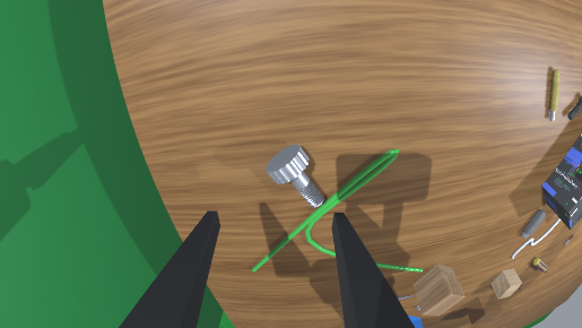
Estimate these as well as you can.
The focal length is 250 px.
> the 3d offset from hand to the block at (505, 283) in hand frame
Right 33.1 centimeters, then down 17.9 centimeters, then forward 1.2 centimeters.
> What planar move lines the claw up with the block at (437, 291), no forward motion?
Right 17.6 centimeters, then down 13.6 centimeters.
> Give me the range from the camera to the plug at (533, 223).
19.0 centimeters.
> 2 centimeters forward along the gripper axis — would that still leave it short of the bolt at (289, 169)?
Yes.
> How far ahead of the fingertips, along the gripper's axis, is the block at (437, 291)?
1.1 centimeters.
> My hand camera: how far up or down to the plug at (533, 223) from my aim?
Down 7.1 centimeters.
